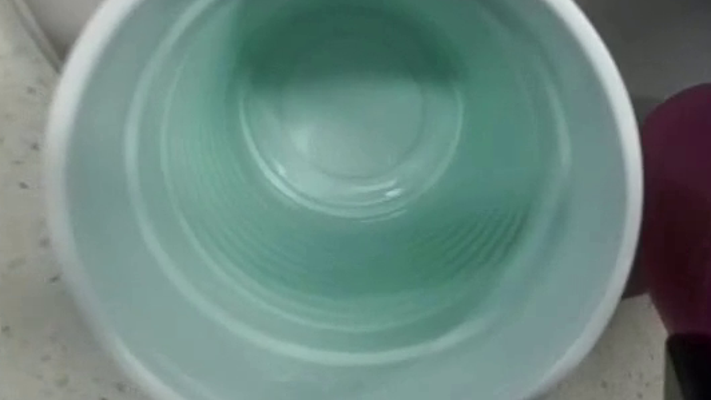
<question>Which one's further back, pixel x=259, y=252 or pixel x=95, y=383?</question>
<answer>pixel x=95, y=383</answer>
<question>Which one's further back, pixel x=182, y=39 or pixel x=404, y=121?</question>
<answer>pixel x=404, y=121</answer>
<question>Which one's further back, pixel x=527, y=80 or pixel x=651, y=63?</question>
<answer>pixel x=651, y=63</answer>
<question>Is pixel x=233, y=262 more than 4 inches from where the picture was taken?</question>
<answer>yes</answer>
<question>I want to know how far pixel x=182, y=39 is from pixel x=233, y=262. Measure in inches.</question>
<answer>roughly 1.9 inches</answer>
<question>how far is pixel x=259, y=252 from pixel x=95, y=383 in real life
Measure in inches.</question>
<answer>roughly 3.9 inches</answer>
